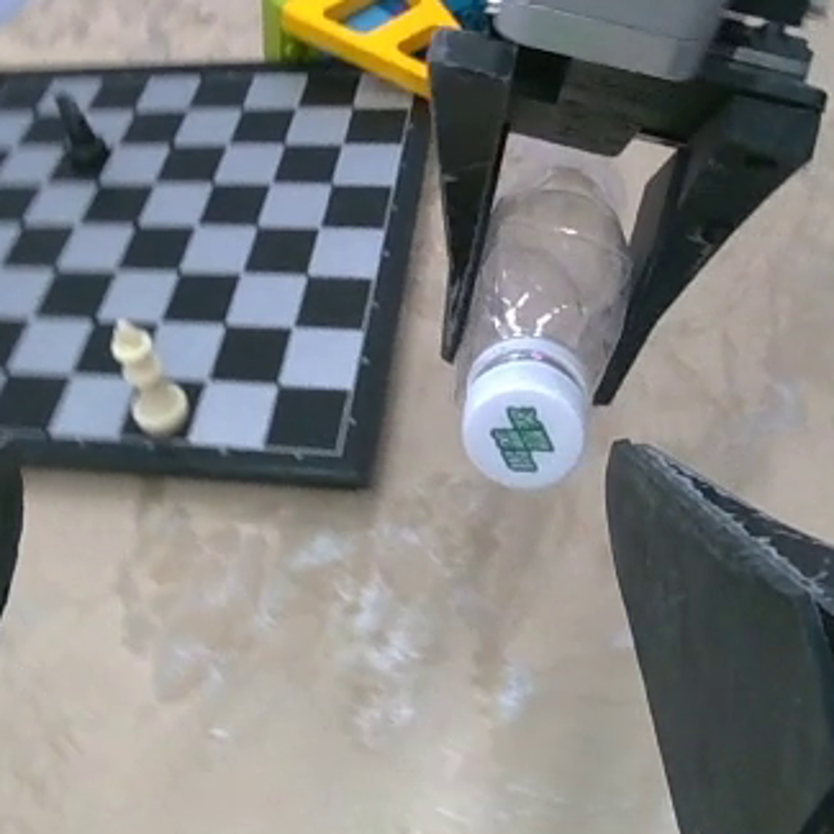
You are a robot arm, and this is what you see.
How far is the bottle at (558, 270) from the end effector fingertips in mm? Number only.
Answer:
143
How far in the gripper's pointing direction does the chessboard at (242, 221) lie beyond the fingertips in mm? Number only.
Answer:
324
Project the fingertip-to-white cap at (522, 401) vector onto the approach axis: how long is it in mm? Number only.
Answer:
59
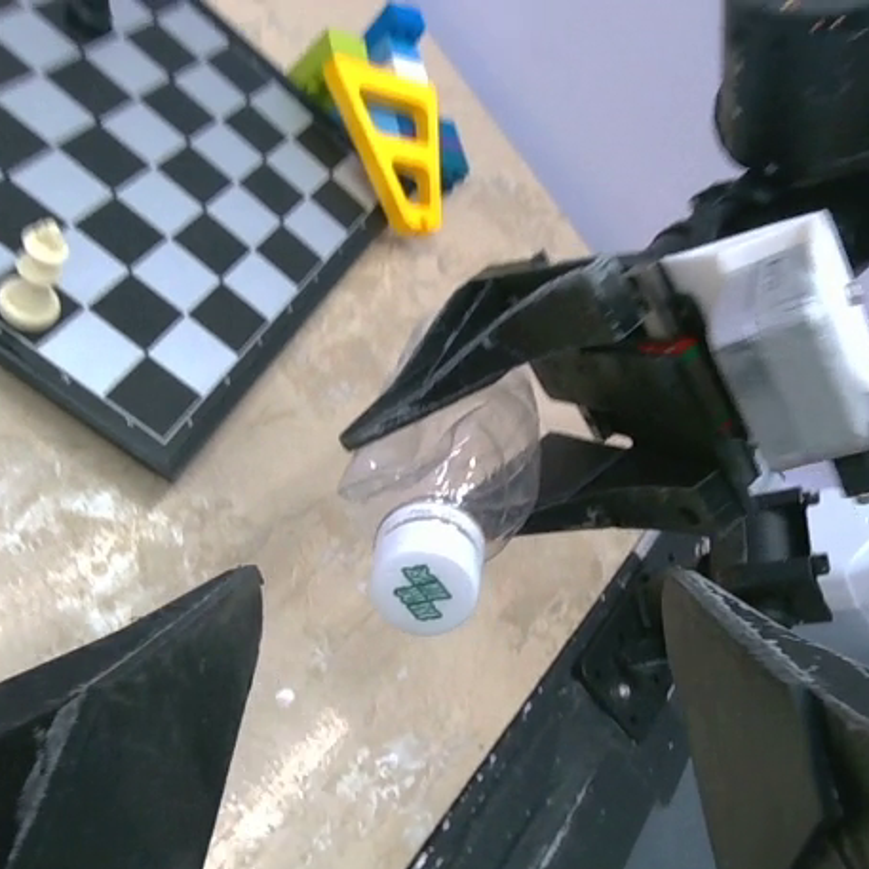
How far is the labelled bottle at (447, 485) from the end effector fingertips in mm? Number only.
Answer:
73
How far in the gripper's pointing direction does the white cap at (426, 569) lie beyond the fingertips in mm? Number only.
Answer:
27
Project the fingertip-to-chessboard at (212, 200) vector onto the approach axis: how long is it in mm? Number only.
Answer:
337
